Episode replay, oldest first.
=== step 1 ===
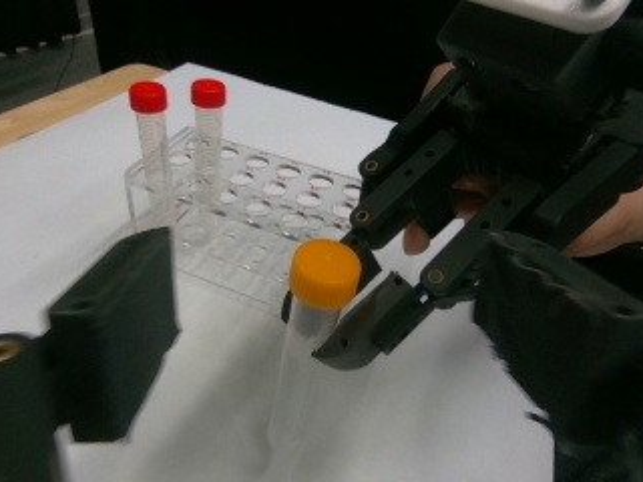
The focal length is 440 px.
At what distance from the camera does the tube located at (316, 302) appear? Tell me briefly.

Approximately 131 millimeters.

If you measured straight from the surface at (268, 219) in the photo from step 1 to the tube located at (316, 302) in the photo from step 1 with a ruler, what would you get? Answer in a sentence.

They're about 138 millimeters apart.

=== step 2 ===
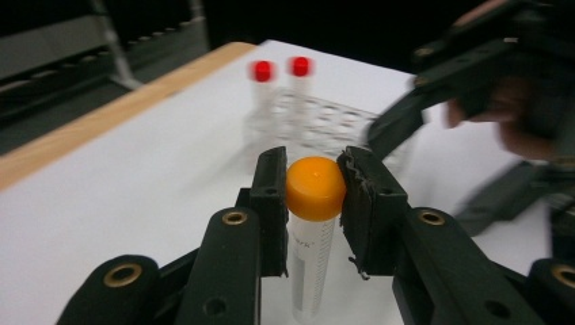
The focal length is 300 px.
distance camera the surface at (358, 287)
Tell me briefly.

Looks like 242 millimeters.

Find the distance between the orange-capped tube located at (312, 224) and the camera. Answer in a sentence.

I'd say 96 millimeters.

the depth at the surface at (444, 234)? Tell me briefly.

63 millimeters, roughly.

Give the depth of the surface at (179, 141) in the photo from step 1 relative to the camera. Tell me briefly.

301 millimeters, roughly.

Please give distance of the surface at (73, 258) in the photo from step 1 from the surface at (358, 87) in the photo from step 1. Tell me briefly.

Close to 858 millimeters.

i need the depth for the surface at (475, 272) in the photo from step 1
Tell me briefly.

Around 144 millimeters.

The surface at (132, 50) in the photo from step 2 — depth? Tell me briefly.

2084 millimeters.

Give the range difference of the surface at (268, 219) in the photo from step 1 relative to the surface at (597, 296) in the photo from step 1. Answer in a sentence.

It's 191 millimeters deeper.

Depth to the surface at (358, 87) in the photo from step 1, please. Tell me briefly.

Maybe 1030 millimeters.

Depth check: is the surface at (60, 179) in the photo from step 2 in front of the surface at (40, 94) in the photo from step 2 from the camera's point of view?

yes

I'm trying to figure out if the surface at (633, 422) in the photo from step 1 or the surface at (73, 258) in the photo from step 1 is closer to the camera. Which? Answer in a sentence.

The surface at (633, 422) in the photo from step 1 sits closer.

